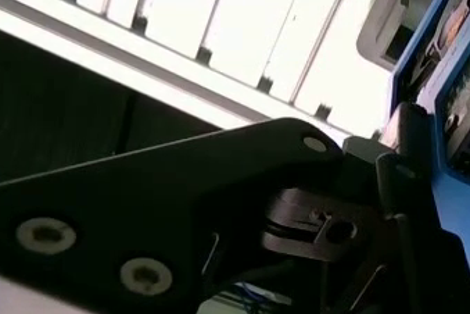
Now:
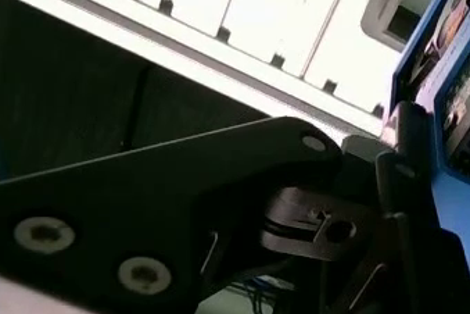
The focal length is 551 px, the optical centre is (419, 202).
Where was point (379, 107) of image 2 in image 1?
[375, 133]
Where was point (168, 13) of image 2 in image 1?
[141, 32]
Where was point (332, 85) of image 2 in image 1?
[325, 111]
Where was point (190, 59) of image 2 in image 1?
[167, 83]
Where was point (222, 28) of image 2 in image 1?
[202, 49]
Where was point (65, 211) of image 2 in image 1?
on the gripper
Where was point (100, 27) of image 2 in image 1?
[66, 47]
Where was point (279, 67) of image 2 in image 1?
[266, 92]
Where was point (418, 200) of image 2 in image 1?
on the gripper
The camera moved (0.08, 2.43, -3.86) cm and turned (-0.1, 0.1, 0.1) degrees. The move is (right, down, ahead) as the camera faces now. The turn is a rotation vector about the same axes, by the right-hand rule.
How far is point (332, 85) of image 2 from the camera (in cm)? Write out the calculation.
In image 1: (325, 111)
Lens distortion: small
With the camera's turn undone = (325, 111) rotated by (0.1, -0.1, -0.1) degrees = (324, 110)
Disparity in y = 110 - 85 = 25 px
Pixels from centre = 110 - 202 = -92 px
Depth = (focal length * move down - pixels from centre * move ahead) / disparity = (551 * 2.43 - (-92) * (-3.86)) / 25 = (1338.93 - 355.12) / 25 = 983.81 / 25 = 39.4 cm
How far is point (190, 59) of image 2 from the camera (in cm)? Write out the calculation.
In image 1: (167, 83)
Lens distortion: small
With the camera's turn undone = (167, 83) rotated by (0.1, -0.1, -0.1) degrees = (166, 82)
Disparity in x = 166 - 190 = -24 px
Pixels from centre = 166 - 419 = -253 px
Depth = (focal length * move right - pixels from centre * move ahead) / disparity = (551 * 0.08 - (-253) * (-3.86)) / (-24) = (44.08 - 976.58) / (-24) = -932.5 / (-24) = 38.9 cm
